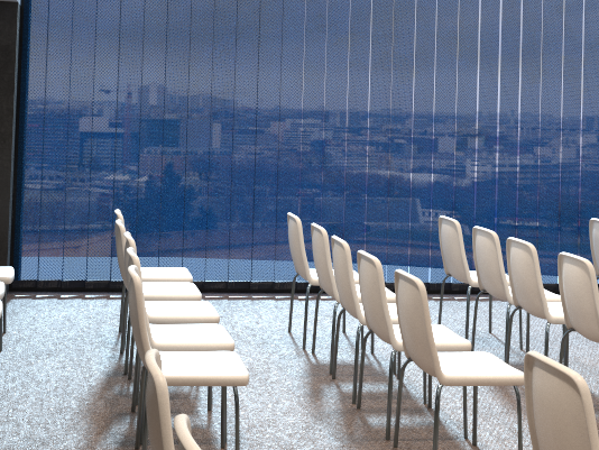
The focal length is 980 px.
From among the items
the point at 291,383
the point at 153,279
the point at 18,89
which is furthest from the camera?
the point at 18,89

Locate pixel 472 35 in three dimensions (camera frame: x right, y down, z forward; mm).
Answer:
(1594, -1738, 9008)

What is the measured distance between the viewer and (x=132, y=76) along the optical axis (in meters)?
8.37

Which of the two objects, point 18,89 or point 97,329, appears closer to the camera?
point 97,329

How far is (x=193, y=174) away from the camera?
8580 millimetres

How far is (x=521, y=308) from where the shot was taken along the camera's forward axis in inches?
255

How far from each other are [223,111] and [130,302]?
171 inches

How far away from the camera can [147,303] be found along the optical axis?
589 centimetres

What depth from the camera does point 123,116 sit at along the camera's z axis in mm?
8384

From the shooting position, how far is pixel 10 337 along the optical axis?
22.6 feet

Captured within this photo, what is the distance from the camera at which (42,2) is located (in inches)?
320

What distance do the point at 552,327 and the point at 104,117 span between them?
4.03 meters

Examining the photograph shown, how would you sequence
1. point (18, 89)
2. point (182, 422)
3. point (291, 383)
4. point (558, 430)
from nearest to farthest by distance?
1. point (182, 422)
2. point (558, 430)
3. point (291, 383)
4. point (18, 89)

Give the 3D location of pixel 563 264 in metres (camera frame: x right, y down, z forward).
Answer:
(1.47, 0.20, 5.72)

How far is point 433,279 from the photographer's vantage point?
30.1 feet

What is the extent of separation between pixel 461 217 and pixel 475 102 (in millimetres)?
1051

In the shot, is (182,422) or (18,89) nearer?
(182,422)

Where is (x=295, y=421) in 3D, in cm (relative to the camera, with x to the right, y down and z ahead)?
(-3, 102, 541)

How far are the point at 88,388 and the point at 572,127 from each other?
547 cm

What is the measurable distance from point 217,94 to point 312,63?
0.90 m

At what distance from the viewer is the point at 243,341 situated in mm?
7107

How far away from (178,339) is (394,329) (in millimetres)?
1208

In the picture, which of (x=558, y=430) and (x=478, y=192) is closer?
(x=558, y=430)
